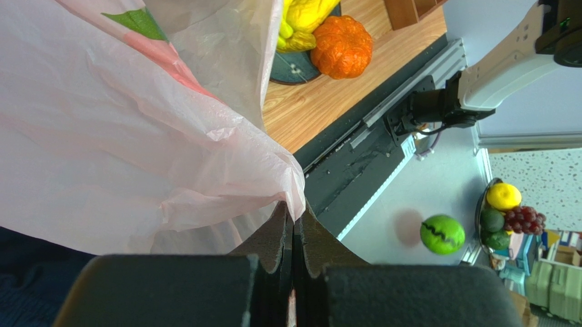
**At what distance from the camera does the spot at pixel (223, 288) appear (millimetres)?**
Close to 32 millimetres.

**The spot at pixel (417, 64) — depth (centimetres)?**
Depth: 62.0 centimetres.

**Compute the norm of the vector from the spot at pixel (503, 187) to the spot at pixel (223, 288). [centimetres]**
Estimated: 96.2 centimetres.

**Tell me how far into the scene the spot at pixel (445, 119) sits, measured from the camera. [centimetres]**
Close to 52.0 centimetres.

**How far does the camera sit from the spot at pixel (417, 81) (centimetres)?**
Somewhere near 60.3 centimetres.

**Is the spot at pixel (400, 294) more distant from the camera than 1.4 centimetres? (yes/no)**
yes

